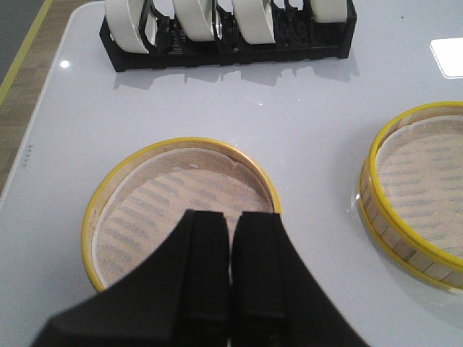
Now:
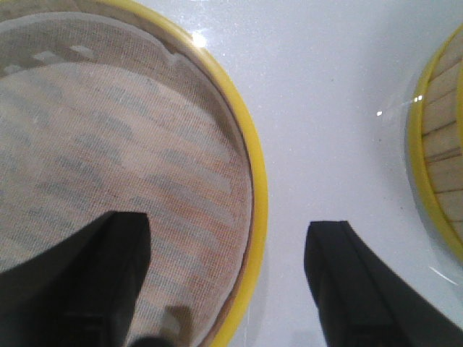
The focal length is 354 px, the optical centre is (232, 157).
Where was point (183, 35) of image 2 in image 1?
[240, 153]
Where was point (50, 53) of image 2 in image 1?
[178, 166]
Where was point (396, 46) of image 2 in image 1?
[343, 157]
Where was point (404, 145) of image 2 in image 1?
[353, 203]
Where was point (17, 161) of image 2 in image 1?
[163, 212]
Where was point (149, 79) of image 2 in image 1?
[223, 174]
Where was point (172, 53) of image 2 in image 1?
[235, 162]
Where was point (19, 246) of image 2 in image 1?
hidden
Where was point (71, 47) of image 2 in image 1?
[188, 163]
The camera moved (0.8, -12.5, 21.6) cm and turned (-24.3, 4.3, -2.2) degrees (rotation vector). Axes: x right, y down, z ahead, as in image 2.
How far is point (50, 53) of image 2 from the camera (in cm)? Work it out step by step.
Same point in image 1: (178, 166)
Lens distortion: small
Corrected for the turn = (178, 166) rotated by (24.3, -4.3, 2.2) degrees = (147, 4)
Disparity in x = 147 - 50 = 97 px
Pixels from centre = 147 - 232 = -85 px
Depth = (focal length * move right - pixels from centre * move ahead) / disparity = (354 * 0.8 - (-85) * 21.6) / 97 = (283.2 - (-1836)) / 97 = 2119.2 / 97 = 21.8 cm
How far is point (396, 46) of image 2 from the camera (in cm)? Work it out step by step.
Same point in image 1: (343, 157)
Lens distortion: small
Corrected for the turn = (343, 157) rotated by (24.3, -4.3, 2.2) degrees = (326, 3)
Disparity in x = 326 - 396 = -70 px
Pixels from centre = 326 - 232 = 94 px
Depth = (focal length * move right - pixels from centre * move ahead) / disparity = (354 * 0.8 - 94 * 21.6) / (-70) = (283.2 - 2030.4) / (-70) = -1747.2 / (-70) = 25.0 cm
